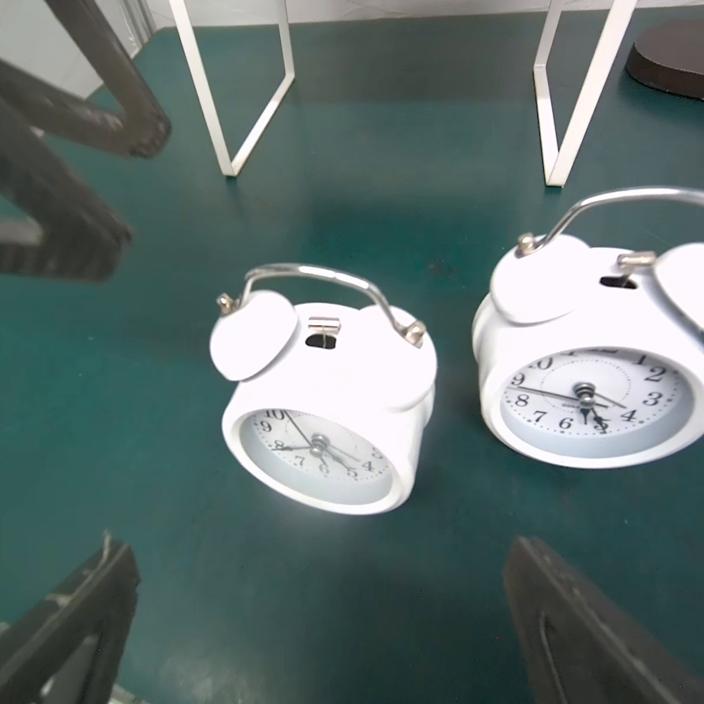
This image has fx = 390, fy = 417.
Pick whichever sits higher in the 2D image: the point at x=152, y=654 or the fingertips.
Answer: In the 2D image, the fingertips appear higher than the point at x=152, y=654.
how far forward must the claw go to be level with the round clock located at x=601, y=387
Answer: 7.8 centimetres.
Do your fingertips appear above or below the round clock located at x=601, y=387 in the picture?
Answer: The fingertips appear below the round clock located at x=601, y=387 in the picture.
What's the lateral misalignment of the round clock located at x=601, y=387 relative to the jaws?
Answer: Maybe 11.8 centimetres right.
